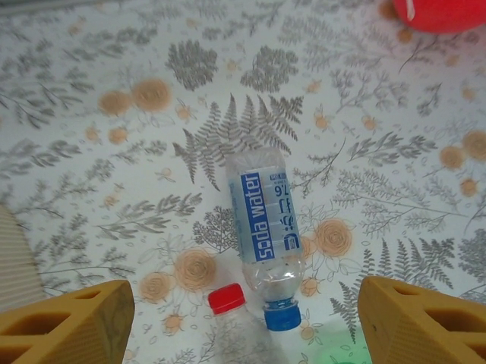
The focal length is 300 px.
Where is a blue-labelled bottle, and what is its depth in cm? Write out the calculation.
Pixel: (266, 221)
Endpoints: (250, 151), (286, 330)
Span in the image = √((286 − 250)² + (330 − 151)²) = 183 px
True span ≈ 16.2 cm
Depth = focal length × true span / span in the image = 300 × 16.2 / 183 = 26.6 cm
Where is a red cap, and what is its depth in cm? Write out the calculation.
Pixel: (226, 299)
Endpoints: (209, 305), (242, 292)
Span in the image = √((242 − 209)² + (305 − 292)²) = 35 px
True span ≈ 3.1 cm
Depth = focal length × true span / span in the image = 300 × 3.1 / 35 = 26.6 cm
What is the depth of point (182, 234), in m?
0.304
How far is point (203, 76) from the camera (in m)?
0.339
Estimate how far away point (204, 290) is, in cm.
29.6
